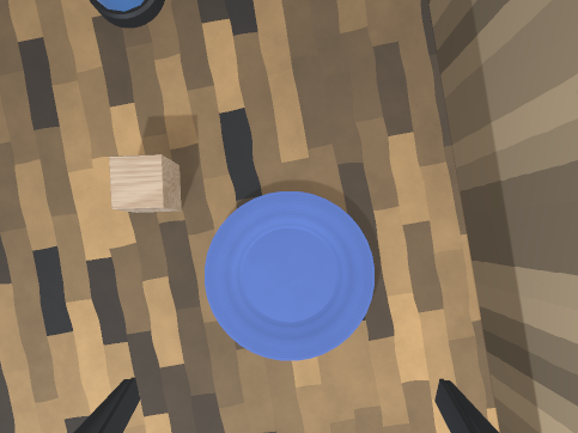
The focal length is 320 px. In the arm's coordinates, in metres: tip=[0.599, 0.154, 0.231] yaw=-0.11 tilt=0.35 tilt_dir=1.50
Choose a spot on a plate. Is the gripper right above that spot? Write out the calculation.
Plate: at (289, 275)
Spot straight below the gripper: (292, 279)
Error right in the image ≈ -0.004 m
Error up in the image ≈ 0.006 m
Image right, in the arm's axes = (cos(yaw), sin(yaw)) = (cos(-0.11), sin(-0.11)) = (0.994, -0.110)
Image up, in the arm's axes = (-sin(yaw), cos(yaw)) = (0.110, 0.994)
Move = error right · image right + error up · image up = -0.004 · (0.994, -0.110) + 0.006 · (0.110, 0.994) = (-0.003, 0.006) m
New position = tip + move = (0.599, 0.154) + (-0.003, 0.006) = (0.596, 0.160) m
Distance to move = √((-0.003)² + 0.006²) = 0.007 m
Lined up (within 0.02 m)? 0.007 < 0.02, so yes
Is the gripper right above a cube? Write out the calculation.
Cube: at (145, 183)
Spot straight below the gripper: (292, 279)
Error right in the image ≈ -0.154 m
Error up in the image ≈ 0.109 m
Image right, in the arm's axes = (cos(yaw), sin(yaw)) = (cos(-0.11), sin(-0.11)) = (0.994, -0.110)
Image up, in the arm's axes = (-sin(yaw), cos(yaw)) = (0.110, 0.994)
Move = error right · image right + error up · image up = -0.154 · (0.994, -0.110) + 0.109 · (0.110, 0.994) = (-0.141, 0.125) m
New position = tip + move = (0.599, 0.154) + (-0.141, 0.125) = (0.458, 0.279) m
Distance to move = √((-0.141)² + 0.125²) = 0.188 m
Lined up (within 0.02 m)? 0.188 ≥ 0.02, so no
